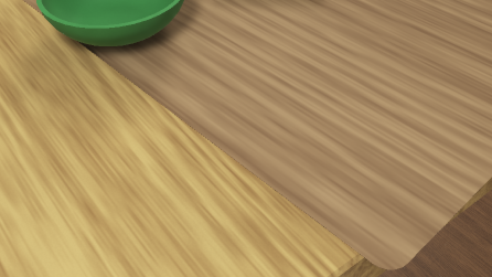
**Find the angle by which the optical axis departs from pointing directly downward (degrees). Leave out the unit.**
46

